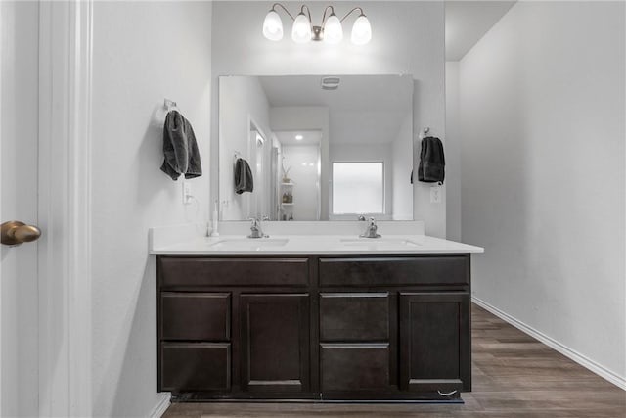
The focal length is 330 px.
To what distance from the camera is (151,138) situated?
155 cm

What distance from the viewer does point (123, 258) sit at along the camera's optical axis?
1328 mm

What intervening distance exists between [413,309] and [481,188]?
2176mm

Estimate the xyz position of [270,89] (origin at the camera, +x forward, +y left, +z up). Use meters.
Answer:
(2.29, 0.30, 0.83)

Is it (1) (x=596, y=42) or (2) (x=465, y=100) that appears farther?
(2) (x=465, y=100)

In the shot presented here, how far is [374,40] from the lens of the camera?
2.31m

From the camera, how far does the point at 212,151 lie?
2.32m

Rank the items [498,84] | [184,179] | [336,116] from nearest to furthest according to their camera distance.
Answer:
[184,179], [336,116], [498,84]

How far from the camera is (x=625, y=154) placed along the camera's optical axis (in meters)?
1.80

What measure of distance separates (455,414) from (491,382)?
44 centimetres

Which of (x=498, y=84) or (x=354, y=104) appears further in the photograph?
(x=498, y=84)

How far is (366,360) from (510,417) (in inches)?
29.3

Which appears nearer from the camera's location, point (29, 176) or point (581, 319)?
point (29, 176)

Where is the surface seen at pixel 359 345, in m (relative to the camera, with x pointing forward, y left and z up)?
(1.59, -0.23, -0.66)

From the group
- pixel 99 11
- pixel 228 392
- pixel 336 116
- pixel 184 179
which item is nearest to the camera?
pixel 99 11

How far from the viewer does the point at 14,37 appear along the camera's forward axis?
0.96 metres

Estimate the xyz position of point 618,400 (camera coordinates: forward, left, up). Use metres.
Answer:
(1.71, -1.60, -1.00)

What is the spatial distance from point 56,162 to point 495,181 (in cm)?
325

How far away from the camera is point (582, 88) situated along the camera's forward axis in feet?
6.88

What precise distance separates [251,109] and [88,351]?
171cm

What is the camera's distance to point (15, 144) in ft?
3.18

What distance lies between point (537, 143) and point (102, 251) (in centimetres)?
291

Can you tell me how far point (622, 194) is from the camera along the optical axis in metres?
1.83
